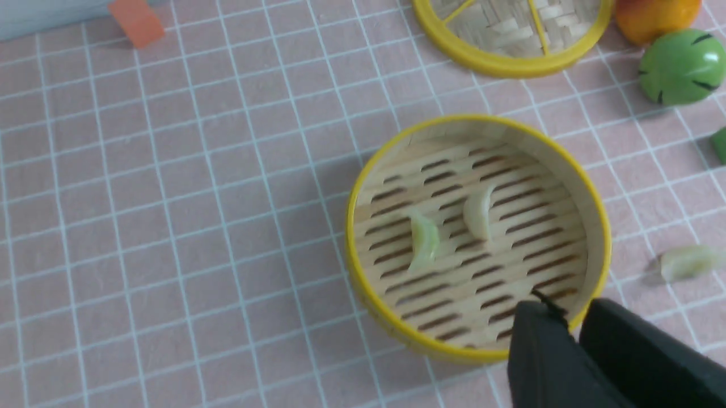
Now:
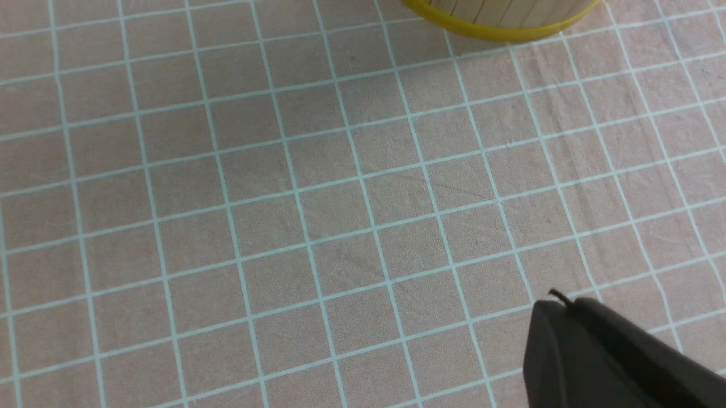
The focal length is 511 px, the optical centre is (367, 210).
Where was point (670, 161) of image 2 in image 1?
out of view
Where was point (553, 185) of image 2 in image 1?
out of view
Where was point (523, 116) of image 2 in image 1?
out of view
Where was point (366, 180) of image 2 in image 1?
out of view
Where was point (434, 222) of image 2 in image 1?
out of view
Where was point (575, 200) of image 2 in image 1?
out of view
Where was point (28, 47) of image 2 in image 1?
out of view
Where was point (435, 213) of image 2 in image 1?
out of view
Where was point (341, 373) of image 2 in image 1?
out of view
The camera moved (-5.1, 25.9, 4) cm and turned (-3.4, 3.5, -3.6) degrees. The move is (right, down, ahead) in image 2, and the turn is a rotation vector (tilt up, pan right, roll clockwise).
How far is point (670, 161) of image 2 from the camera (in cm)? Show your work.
Same point in image 1: out of view, so can't triangulate
Depth by eye ~ 42.0 cm
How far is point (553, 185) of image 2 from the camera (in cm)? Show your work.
Same point in image 1: out of view, so can't triangulate
Depth by eye ~ 40.0 cm
